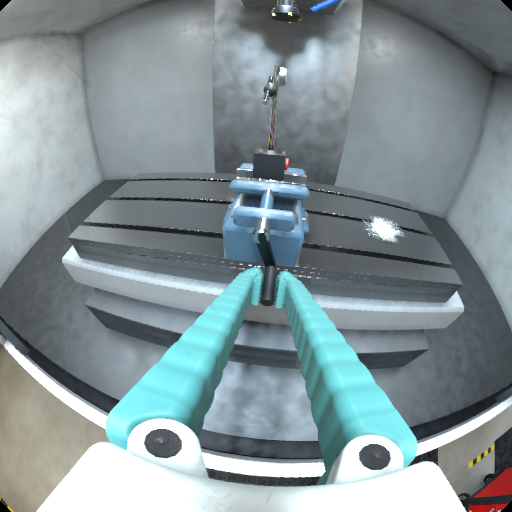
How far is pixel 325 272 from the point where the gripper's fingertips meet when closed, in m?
0.129

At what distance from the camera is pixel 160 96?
993 millimetres

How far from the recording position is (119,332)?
56.8 centimetres

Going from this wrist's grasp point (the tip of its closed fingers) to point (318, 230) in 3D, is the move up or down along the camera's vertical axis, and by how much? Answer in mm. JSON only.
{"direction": "up", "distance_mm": 99}

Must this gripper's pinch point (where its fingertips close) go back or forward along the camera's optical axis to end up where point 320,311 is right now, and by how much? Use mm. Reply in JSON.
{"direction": "back", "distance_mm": 137}

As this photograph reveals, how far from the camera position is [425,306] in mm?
396

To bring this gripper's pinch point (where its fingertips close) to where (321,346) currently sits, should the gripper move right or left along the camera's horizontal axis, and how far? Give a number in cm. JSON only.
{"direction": "right", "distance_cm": 1.8}

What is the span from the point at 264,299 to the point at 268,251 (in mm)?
66

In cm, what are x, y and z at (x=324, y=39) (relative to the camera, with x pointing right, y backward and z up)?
(27.1, -50.0, 85.7)

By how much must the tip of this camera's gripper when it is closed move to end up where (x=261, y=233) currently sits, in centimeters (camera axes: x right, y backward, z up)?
(-1.1, 2.8, 7.3)

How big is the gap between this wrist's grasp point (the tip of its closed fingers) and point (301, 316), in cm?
14.4

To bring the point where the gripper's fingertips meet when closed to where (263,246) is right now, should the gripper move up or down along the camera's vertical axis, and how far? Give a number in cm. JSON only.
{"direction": "up", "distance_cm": 5.7}

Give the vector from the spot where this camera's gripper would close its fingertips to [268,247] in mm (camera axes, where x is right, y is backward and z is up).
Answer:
(-1, 13, 55)

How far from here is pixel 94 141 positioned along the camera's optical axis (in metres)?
1.198

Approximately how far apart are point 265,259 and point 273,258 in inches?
0.45

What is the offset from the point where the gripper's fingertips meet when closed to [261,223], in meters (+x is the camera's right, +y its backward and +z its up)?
(-0.011, 0.017, 0.087)

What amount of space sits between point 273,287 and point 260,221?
9.1cm

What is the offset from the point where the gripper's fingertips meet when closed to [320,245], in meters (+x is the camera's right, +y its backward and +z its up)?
(0.112, -0.116, 0.065)

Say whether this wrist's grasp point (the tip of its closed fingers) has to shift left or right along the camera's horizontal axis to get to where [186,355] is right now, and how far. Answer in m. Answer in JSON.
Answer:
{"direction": "left", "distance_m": 0.048}

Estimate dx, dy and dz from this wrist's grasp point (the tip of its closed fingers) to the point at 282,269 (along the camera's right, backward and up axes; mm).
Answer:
(29, -79, 20)
